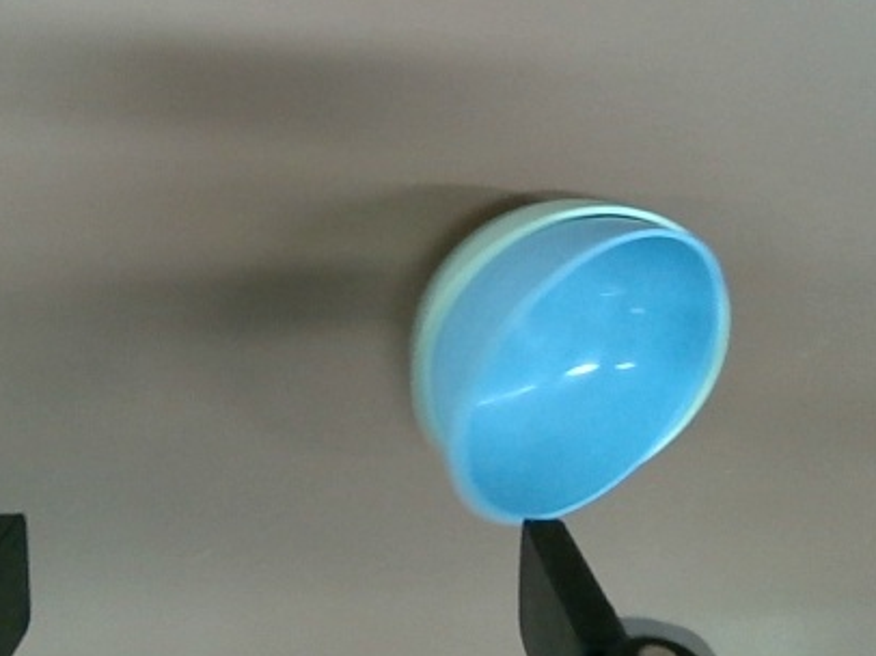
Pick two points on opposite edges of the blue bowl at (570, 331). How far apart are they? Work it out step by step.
Physical size ≈ 13.7 cm
Opposite edges: (422, 424), (717, 267)
Size in the image = √((717 - 422)² + (424 - 267)²) = 334 px
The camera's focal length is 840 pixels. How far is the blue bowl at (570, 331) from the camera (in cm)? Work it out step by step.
Distance from the camera = focal length · physical size / size in the image = 840 · 13.7 / 334 = 34.5 cm
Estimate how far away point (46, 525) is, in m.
0.39
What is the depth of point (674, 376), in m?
0.36
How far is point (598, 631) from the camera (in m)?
0.11
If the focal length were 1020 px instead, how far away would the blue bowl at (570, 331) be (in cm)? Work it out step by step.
Distance from the camera = focal length · physical size / size in the image = 1020 · 13.7 / 334 = 41.8 cm
